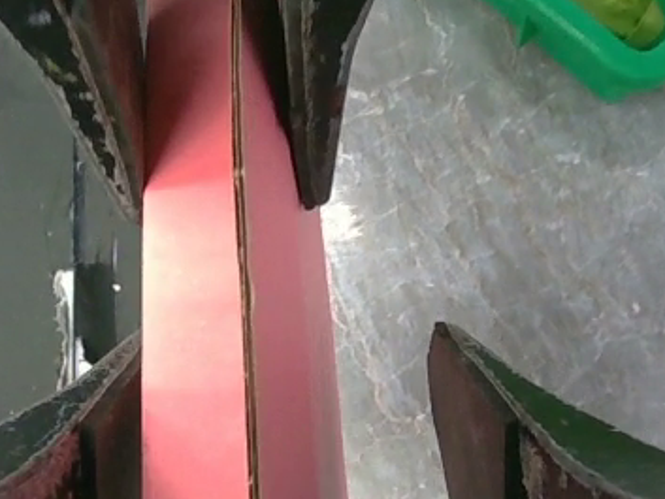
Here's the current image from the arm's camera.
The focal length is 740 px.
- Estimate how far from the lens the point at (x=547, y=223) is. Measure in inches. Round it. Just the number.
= 13
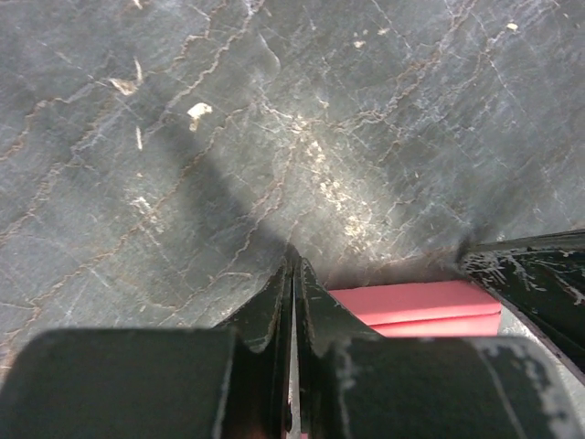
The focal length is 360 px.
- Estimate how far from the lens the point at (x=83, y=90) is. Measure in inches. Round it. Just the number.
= 5
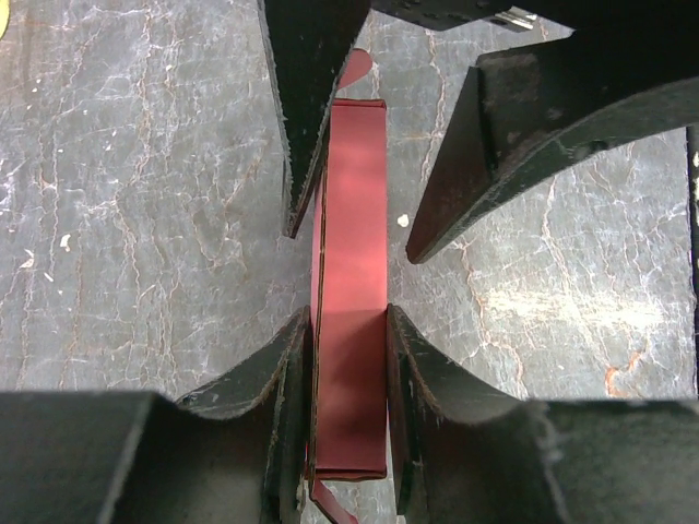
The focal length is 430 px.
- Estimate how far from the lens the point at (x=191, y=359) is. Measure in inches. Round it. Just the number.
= 9
